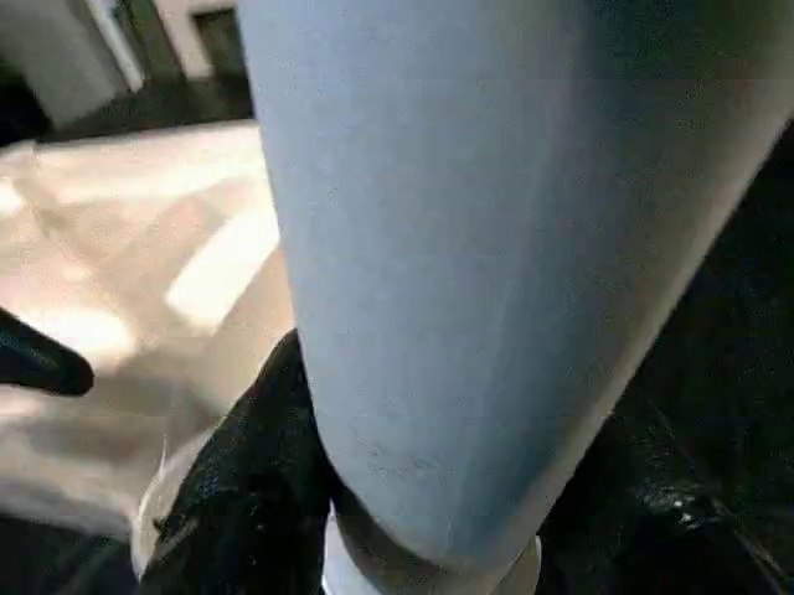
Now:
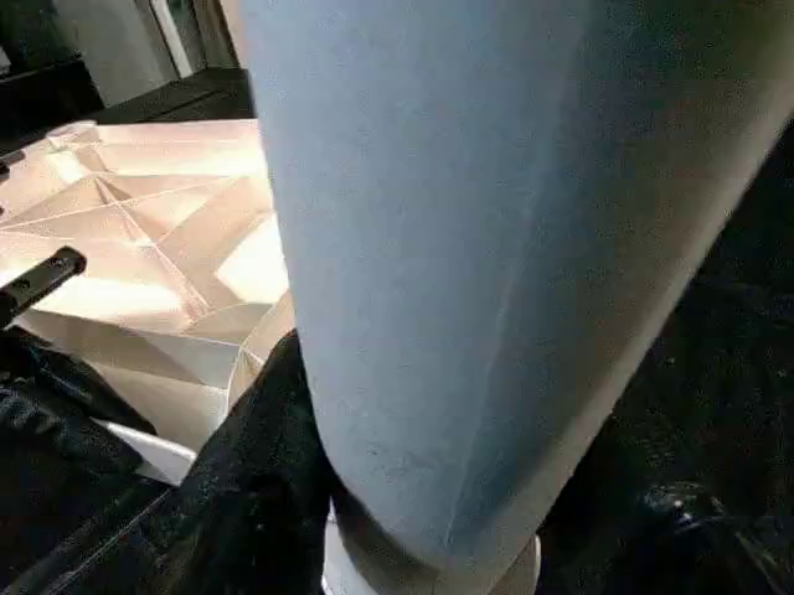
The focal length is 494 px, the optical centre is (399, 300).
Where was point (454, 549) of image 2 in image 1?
on the gripper
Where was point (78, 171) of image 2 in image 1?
[22, 198]
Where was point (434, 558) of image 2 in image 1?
on the gripper
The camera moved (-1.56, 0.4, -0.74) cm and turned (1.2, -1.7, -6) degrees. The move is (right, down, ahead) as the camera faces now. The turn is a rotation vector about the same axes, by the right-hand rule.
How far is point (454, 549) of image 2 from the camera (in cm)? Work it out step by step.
Same point in image 1: it moves with the camera, so can't triangulate
Estimated depth ~ 8.0 cm
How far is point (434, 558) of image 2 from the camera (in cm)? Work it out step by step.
Same point in image 1: it moves with the camera, so can't triangulate
Estimated depth ~ 8.2 cm
